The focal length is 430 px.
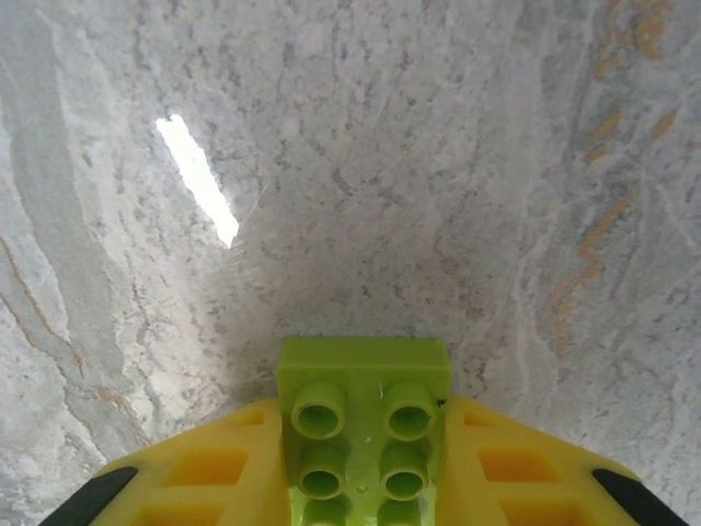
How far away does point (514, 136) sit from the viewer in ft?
0.23

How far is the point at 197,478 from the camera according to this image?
0.07 m

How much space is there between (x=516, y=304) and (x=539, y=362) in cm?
1.5

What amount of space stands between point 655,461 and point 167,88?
0.13 metres

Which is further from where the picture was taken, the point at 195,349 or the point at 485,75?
the point at 195,349

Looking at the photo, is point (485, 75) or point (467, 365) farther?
point (467, 365)

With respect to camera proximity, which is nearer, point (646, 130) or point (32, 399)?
point (646, 130)

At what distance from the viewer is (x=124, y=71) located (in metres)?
0.07

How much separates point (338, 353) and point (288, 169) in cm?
3.5

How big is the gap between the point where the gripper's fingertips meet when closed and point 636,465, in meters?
0.07

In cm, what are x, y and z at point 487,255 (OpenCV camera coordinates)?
(2.4, -0.1, 7.8)

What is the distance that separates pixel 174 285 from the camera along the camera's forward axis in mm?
81

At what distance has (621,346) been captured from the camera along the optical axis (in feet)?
0.28

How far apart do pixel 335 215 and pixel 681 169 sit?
0.06 m

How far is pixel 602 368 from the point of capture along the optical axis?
3.44 inches

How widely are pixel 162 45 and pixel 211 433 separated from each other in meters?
0.06

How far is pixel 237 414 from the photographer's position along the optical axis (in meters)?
0.08

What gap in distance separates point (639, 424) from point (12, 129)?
0.13 m

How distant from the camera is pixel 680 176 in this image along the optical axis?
0.233 feet

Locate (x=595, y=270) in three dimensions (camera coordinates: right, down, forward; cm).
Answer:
(4.4, 0.1, 7.8)

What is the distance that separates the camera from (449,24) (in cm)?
6.3

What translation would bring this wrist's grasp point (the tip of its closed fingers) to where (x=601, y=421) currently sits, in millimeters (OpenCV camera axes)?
(53, -1, 0)

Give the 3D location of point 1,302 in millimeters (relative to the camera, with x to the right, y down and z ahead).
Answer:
(-70, 8, 83)

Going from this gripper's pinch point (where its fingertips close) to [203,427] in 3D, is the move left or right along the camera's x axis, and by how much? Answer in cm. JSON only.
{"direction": "left", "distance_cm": 2.8}
